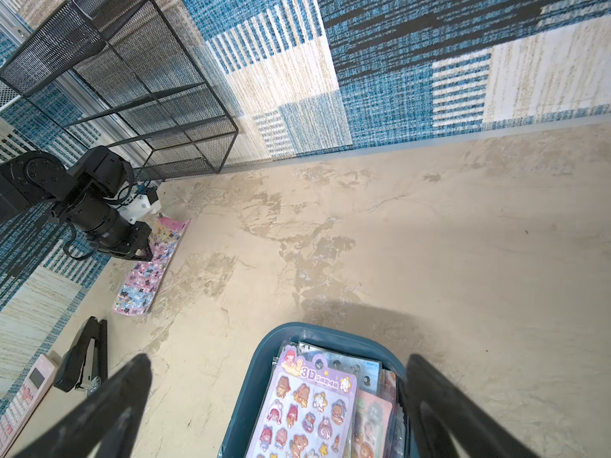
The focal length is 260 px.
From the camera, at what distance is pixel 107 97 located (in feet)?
1.94

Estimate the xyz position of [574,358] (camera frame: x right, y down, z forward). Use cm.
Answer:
(23.8, 10.8, 25.9)

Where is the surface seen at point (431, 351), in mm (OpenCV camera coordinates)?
(134, 123, 295)

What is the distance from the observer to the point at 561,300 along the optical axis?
0.936 ft

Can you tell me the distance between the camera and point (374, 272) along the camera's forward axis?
1.206ft

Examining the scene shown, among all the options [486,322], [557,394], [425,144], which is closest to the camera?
[557,394]

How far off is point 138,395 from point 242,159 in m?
0.63

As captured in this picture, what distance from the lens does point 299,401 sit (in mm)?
275

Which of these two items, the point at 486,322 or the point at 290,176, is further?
the point at 290,176

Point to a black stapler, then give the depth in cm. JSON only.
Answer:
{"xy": [86, 357], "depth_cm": 43.5}

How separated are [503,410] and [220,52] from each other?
610 mm

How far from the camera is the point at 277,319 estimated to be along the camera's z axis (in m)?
0.38

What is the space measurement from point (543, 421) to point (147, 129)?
854mm

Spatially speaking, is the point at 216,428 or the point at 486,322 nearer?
the point at 486,322

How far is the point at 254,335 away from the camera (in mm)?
376

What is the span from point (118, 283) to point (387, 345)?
590 millimetres

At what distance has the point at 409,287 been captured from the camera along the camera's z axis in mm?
341

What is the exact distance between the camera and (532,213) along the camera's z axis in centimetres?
34.2
